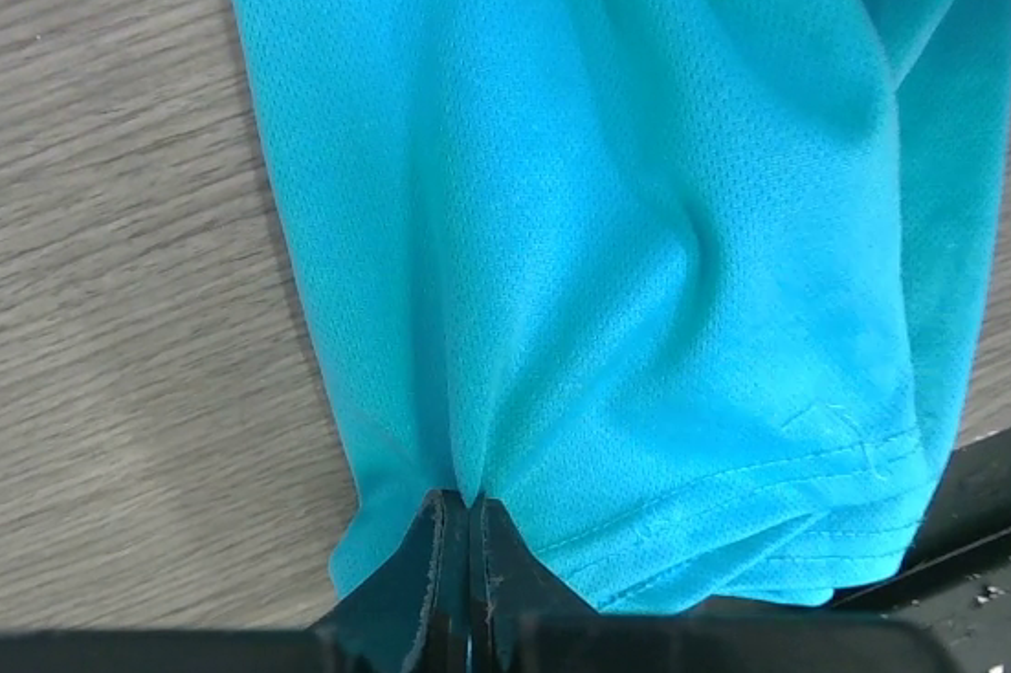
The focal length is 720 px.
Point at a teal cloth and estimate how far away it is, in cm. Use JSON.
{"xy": [641, 248], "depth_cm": 14.5}
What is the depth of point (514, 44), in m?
0.137
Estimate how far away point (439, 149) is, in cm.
14.1
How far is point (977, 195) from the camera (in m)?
0.169
